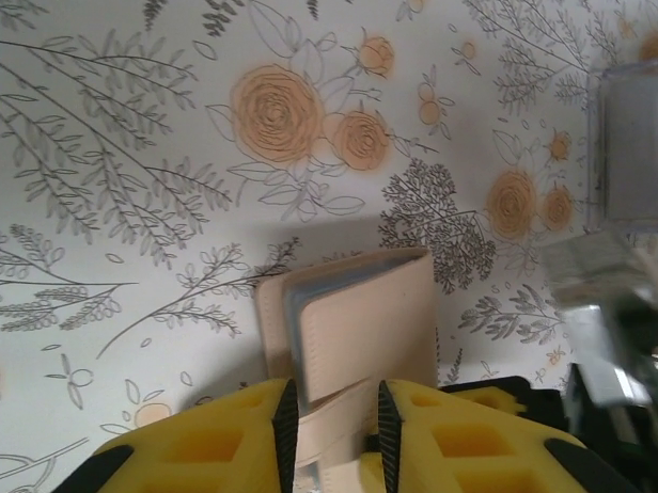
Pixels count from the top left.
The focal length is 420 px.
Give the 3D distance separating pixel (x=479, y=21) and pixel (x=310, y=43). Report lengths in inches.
My estimate is 4.0 in.

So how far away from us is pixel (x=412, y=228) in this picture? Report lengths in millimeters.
Close to 209 mm.

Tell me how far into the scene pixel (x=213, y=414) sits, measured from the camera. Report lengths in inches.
2.9 in, roughly.

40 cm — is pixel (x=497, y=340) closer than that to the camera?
Yes

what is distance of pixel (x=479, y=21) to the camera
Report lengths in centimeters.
The camera is 21.6 cm from pixel (x=479, y=21).

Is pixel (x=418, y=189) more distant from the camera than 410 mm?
No

